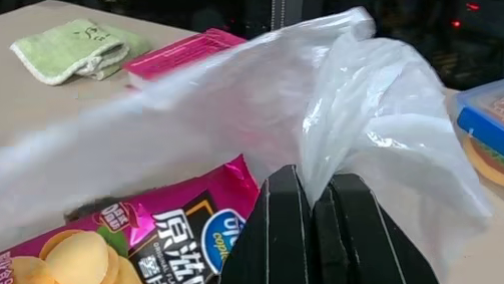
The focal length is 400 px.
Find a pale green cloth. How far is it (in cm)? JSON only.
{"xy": [84, 48], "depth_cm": 56.0}
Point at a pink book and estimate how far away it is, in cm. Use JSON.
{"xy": [148, 66], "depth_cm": 47.2}
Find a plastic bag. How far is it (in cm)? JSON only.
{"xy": [325, 98], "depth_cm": 9.5}
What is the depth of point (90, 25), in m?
0.62
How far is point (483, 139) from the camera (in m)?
0.37
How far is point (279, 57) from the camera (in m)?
0.11
